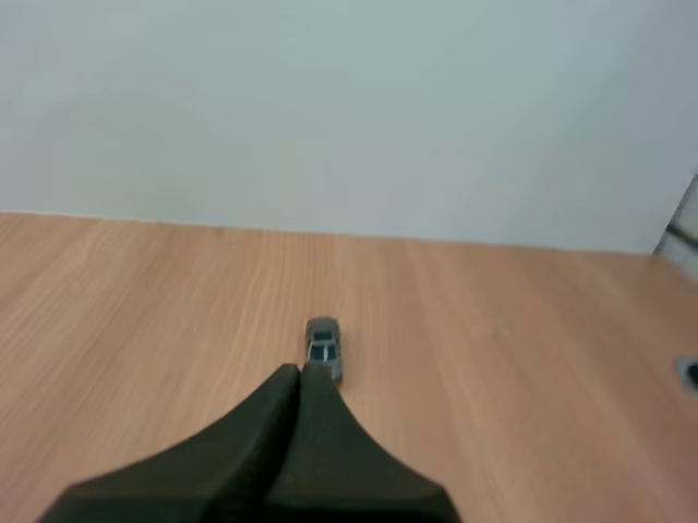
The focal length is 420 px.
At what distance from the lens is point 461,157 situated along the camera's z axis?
0.46 meters

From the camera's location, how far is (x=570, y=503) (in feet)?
0.80

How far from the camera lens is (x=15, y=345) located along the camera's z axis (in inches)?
12.01

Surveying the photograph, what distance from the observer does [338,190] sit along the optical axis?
1.539 feet

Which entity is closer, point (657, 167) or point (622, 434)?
point (622, 434)

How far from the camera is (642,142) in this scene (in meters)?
0.46

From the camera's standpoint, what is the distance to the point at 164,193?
1.521 feet

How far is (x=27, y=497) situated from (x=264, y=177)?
33.1cm

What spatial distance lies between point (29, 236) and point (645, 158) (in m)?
0.66

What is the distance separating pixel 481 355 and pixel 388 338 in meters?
0.08

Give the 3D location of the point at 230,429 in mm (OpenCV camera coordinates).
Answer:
(-21, 29, 74)

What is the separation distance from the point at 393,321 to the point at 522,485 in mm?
158

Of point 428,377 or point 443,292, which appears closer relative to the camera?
point 428,377

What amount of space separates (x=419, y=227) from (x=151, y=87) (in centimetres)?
31.5

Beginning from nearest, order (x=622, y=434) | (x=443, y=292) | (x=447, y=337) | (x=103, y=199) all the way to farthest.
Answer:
(x=622, y=434) → (x=447, y=337) → (x=443, y=292) → (x=103, y=199)

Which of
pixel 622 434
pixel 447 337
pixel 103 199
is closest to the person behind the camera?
pixel 622 434

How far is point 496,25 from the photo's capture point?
388 mm

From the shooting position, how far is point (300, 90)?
1.349 ft

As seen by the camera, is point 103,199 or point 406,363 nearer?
point 406,363

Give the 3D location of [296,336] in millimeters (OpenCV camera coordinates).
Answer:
(-45, 57, 342)

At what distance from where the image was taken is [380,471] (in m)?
0.06

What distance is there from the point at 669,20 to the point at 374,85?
28.2 cm

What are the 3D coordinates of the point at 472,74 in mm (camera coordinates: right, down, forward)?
(118, -187, 410)
